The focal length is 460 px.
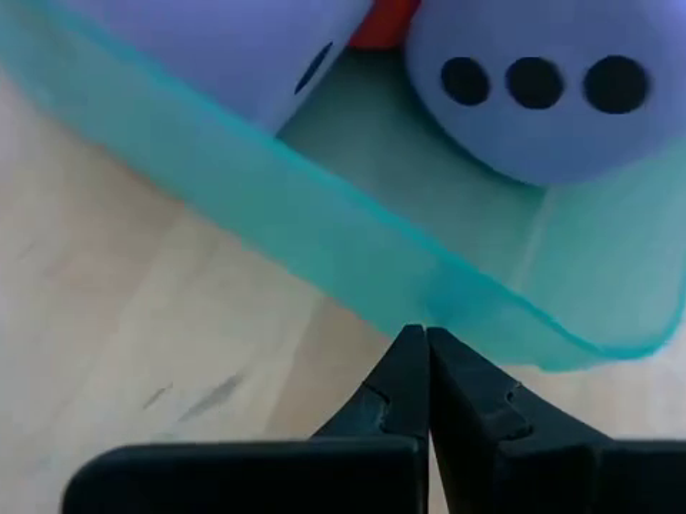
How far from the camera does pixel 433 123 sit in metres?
0.18

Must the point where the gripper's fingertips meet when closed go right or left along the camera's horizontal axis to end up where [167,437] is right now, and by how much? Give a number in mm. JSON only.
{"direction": "left", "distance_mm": 63}

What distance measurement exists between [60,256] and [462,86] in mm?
132

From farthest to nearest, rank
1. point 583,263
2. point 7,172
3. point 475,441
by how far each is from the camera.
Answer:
1. point 583,263
2. point 7,172
3. point 475,441

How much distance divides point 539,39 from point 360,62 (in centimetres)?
7.0

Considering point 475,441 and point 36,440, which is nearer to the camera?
point 475,441

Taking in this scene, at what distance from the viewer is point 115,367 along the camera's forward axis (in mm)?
122

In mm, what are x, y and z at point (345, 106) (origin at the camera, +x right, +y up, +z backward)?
(1, 55, -169)

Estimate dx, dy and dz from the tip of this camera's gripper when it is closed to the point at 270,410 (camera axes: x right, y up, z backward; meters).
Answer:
(-0.039, -0.021, -0.017)

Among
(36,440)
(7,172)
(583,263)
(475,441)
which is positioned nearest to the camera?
(475,441)

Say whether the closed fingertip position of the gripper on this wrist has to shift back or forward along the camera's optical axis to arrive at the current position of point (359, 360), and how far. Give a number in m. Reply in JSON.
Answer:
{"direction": "forward", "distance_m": 0.028}

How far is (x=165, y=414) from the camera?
0.12m

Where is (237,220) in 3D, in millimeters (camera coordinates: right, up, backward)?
(-29, 10, -134)

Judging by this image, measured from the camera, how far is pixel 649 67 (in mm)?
119

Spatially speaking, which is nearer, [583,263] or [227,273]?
[227,273]

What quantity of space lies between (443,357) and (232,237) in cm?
8.0

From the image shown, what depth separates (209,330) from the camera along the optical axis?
130 mm

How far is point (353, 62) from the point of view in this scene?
0.18 metres

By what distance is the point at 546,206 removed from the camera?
0.569ft

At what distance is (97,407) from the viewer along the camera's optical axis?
118mm

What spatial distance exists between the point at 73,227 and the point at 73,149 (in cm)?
2.6

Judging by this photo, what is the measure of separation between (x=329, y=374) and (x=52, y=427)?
0.222 ft

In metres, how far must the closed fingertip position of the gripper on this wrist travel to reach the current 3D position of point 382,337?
0.03

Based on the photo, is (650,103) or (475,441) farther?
(650,103)

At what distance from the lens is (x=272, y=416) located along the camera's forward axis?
0.12 m

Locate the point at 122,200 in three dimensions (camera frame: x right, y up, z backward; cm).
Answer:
(-6.3, 1.6, -13.9)

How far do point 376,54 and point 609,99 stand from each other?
89mm
